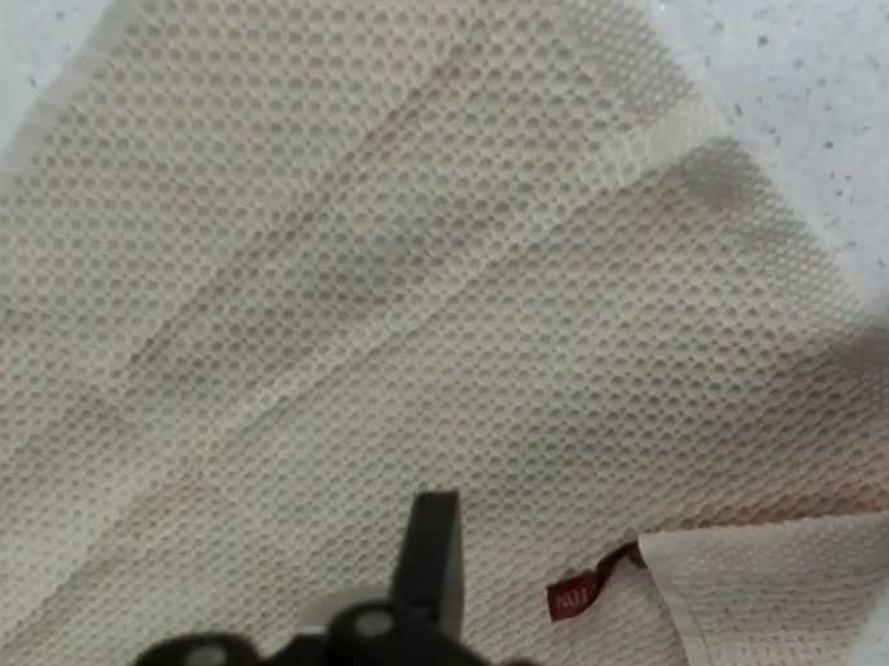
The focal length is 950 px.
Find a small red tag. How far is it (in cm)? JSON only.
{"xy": [576, 596], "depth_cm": 30.6}
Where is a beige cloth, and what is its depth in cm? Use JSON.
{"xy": [283, 299], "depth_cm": 28.0}
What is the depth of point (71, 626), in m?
0.341
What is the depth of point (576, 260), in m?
0.268
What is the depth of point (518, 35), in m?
0.244
